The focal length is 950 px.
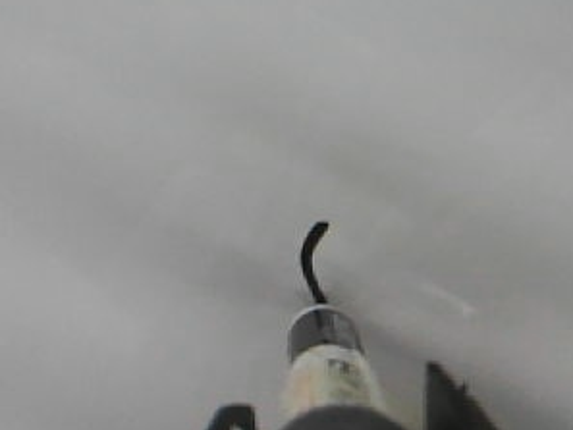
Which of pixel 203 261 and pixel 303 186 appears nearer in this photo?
pixel 303 186

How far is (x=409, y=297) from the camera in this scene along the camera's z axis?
0.693 feet

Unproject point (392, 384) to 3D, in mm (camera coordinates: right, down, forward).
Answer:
(25, 41, 227)

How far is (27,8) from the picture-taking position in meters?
0.222

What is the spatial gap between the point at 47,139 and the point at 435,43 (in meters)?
0.107

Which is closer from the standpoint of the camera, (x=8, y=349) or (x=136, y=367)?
(x=136, y=367)

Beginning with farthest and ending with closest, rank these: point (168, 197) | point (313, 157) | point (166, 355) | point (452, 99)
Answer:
point (166, 355), point (168, 197), point (313, 157), point (452, 99)

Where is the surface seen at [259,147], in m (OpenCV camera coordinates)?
(-0.006, -0.015, 0.211)

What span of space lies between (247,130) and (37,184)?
2.71 inches

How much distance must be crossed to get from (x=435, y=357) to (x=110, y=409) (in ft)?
0.360

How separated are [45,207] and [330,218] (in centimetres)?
8.4

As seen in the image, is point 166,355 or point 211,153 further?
point 166,355

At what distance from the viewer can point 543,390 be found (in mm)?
206

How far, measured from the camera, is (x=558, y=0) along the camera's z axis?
0.542 feet

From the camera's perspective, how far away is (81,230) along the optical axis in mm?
250

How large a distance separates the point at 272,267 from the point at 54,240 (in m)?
0.066

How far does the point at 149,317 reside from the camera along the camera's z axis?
25.4 cm

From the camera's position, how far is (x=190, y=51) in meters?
0.207

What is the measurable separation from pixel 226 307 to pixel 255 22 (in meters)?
0.077

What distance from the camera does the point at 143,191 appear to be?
0.233 meters

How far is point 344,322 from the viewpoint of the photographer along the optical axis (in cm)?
17.8

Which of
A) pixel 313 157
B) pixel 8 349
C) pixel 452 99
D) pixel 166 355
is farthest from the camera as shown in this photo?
pixel 8 349

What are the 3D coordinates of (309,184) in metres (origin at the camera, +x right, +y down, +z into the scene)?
(0.005, -0.007, 0.209)
